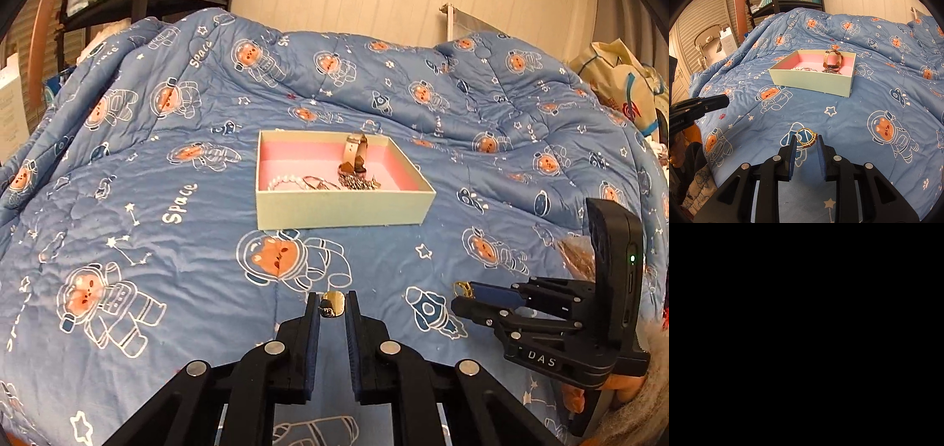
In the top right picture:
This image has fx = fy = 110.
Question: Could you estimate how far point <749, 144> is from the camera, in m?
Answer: 0.150 meters

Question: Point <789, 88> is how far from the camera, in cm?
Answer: 25.0 centimeters

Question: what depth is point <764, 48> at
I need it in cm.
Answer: 46.6 centimeters

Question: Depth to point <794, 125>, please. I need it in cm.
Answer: 17.0 centimeters

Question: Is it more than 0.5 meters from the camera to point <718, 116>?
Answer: no

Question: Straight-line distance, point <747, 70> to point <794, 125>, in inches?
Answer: 15.3 inches

